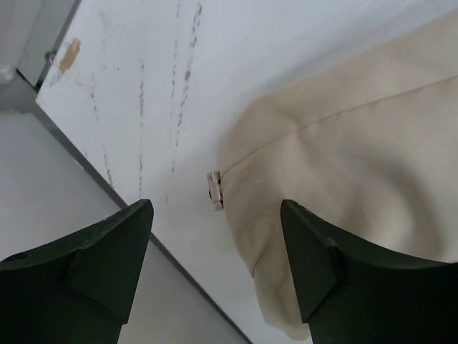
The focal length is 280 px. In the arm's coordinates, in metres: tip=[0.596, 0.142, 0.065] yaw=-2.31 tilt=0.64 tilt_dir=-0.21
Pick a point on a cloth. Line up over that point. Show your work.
Cloth: at (355, 142)
Where the gripper would land: (230, 190)
Gap right in the picture ≈ 0.067 m
Gap up in the picture ≈ 0.034 m
Picture right, in the arm's axes = (cos(yaw), sin(yaw)) = (cos(-2.31), sin(-2.31)) = (-0.674, -0.739)
Picture up, in the arm's axes = (-sin(yaw), cos(yaw)) = (0.739, -0.674)
Move = gap right × picture right + gap up × picture up = 0.067 × (-0.674, -0.739) + 0.034 × (0.739, -0.674) = (-0.020, -0.072) m
New position = tip + move = (0.596, 0.142) + (-0.020, -0.072) = (0.576, 0.070) m
Length of the move = √((-0.020)² + (-0.072)²) = 0.075 m
Already lined up (within 0.02 m)? 0.075 ≥ 0.02, so no
